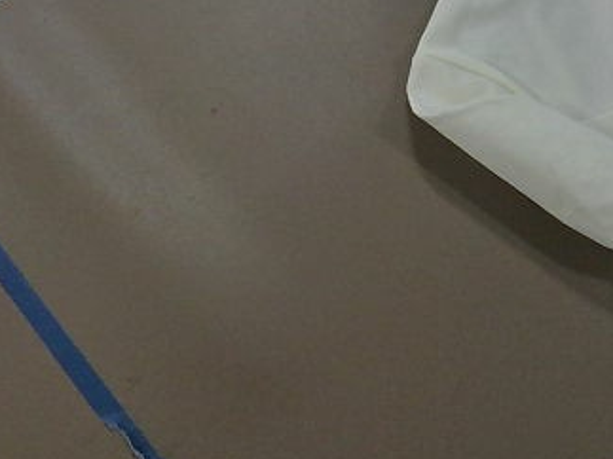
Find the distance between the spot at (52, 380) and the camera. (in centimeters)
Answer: About 38.2 centimeters.
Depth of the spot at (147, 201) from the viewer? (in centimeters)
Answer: About 40.6 centimeters.
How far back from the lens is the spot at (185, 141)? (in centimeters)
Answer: About 41.5 centimeters.
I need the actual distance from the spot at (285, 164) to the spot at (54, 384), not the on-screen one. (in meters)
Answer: About 0.141 meters.
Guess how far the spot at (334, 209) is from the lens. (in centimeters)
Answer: About 40.5 centimeters.
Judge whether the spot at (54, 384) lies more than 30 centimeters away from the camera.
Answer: Yes.
